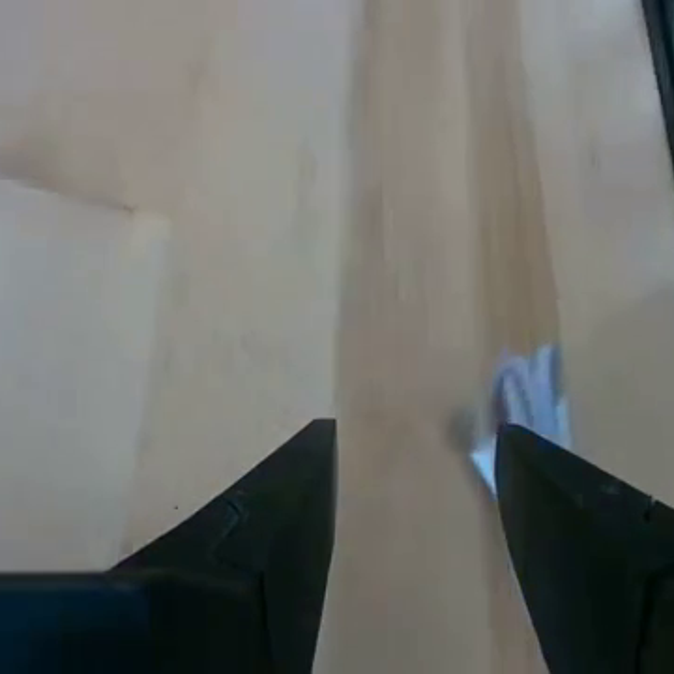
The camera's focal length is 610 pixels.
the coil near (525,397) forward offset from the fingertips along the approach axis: 0.077 meters.
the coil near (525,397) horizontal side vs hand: Right.
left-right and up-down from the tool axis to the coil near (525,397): 0.041 meters to the right, then 0.026 meters down.
